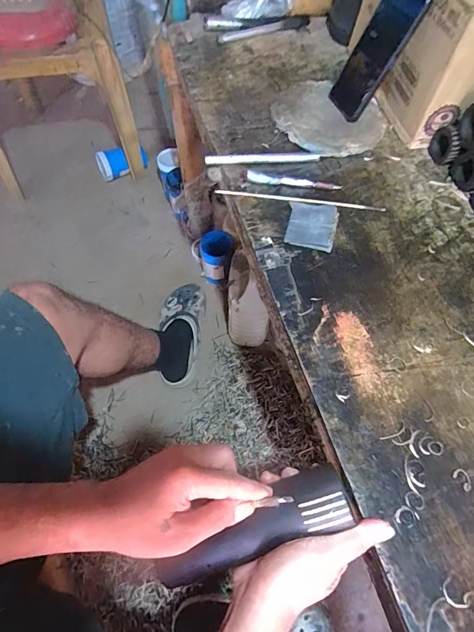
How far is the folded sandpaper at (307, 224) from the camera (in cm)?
49.5
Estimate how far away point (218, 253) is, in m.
1.005
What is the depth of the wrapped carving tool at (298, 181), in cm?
52.9
